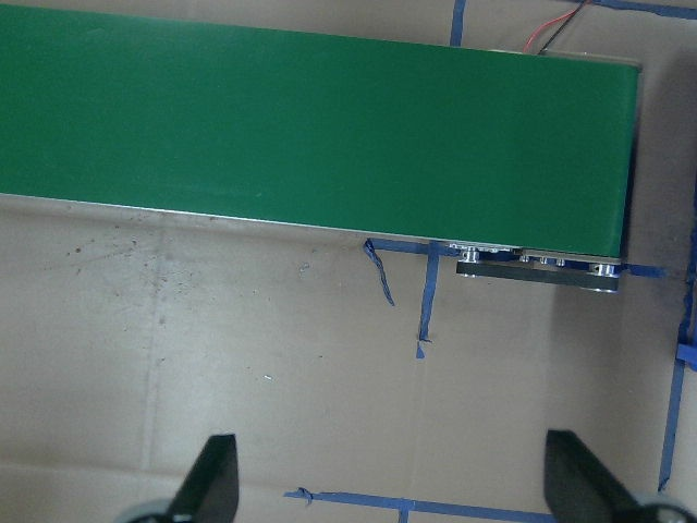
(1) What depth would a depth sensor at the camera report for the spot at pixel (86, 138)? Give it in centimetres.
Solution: Estimated at 39.9 cm.
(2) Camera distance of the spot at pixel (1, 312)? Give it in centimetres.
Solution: Its depth is about 47.6 cm.
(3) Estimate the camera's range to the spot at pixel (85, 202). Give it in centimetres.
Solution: Depth: 39.7 cm.
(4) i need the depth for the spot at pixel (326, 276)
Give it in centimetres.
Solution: Depth: 47.0 cm.
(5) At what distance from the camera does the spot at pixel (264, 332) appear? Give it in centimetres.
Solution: 47.3 cm from the camera.
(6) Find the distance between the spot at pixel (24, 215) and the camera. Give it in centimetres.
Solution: I'd estimate 47.3 cm.
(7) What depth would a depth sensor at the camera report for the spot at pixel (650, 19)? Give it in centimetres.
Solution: 46.0 cm from the camera.
